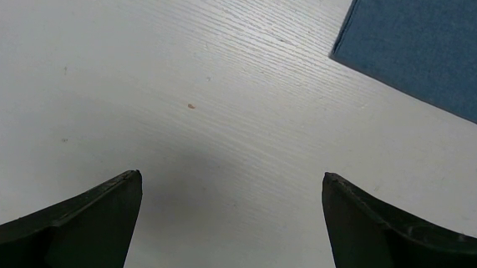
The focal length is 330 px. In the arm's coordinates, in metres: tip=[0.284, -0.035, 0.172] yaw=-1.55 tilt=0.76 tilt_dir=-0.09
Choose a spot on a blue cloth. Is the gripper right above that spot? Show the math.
Blue cloth: at (428, 28)
Where the gripper would land: (219, 138)
Error right in the picture: about 0.193 m
Error up in the picture: about 0.101 m
Picture right, in the arm's axes = (cos(yaw), sin(yaw)) = (cos(-1.55), sin(-1.55)) = (0.021, -1.000)
Picture up, in the arm's axes = (-sin(yaw), cos(yaw)) = (1.000, 0.021)
Move = error right * picture right + error up * picture up = 0.193 * (0.021, -1.000) + 0.101 * (1.000, 0.021) = (0.105, -0.191) m
Goal = tip + move = (0.284, -0.035) + (0.105, -0.191) = (0.389, -0.226) m
Length of the move = sqrt(0.105^2 + (-0.191)^2) = 0.218 m
Lined up (within 0.02 m)? 0.218 >= 0.02, so no
